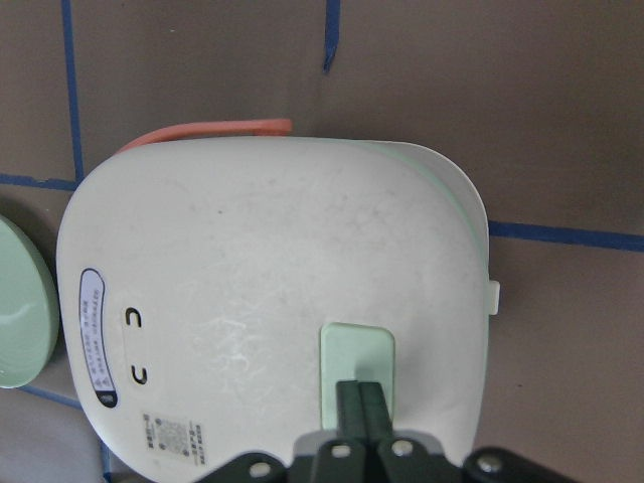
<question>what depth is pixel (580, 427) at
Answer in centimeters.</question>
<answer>31.5 cm</answer>
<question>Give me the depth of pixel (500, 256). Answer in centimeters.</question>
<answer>31.0 cm</answer>
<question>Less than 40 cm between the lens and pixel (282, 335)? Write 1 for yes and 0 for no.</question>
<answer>1</answer>
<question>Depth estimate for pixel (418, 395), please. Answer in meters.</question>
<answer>0.155 m</answer>
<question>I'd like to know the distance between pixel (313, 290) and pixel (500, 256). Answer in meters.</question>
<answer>0.195 m</answer>
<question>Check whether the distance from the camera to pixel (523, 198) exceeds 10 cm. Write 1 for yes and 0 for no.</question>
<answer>1</answer>
